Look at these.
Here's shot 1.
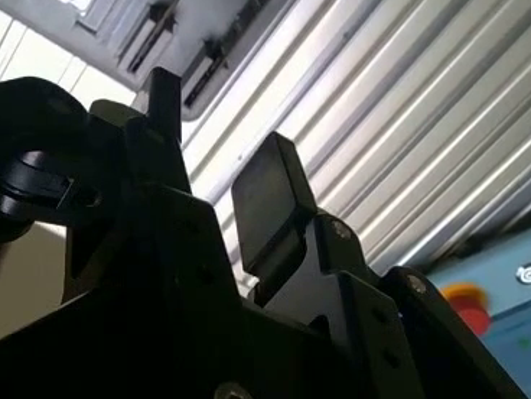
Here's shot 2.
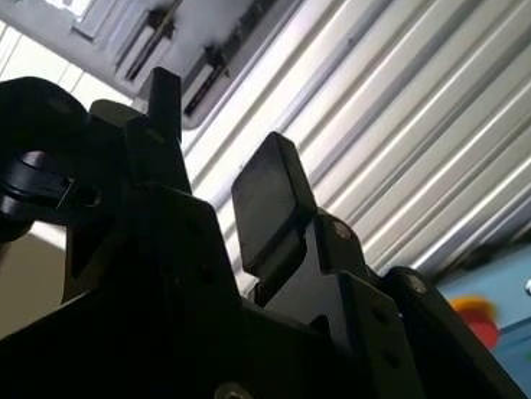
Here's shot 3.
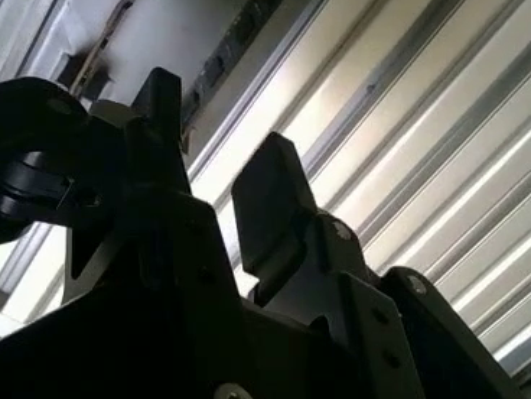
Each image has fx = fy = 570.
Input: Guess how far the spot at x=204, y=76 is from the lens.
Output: Approx. 20.1 cm
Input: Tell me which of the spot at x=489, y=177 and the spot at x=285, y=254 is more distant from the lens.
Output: The spot at x=489, y=177
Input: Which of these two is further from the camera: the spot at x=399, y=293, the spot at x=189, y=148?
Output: The spot at x=189, y=148
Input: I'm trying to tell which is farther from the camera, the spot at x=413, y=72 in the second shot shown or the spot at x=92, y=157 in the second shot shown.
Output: The spot at x=413, y=72 in the second shot shown
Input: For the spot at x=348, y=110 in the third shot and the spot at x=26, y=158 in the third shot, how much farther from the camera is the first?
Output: Approx. 13.3 cm
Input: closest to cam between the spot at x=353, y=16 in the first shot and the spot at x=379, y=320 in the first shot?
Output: The spot at x=379, y=320 in the first shot
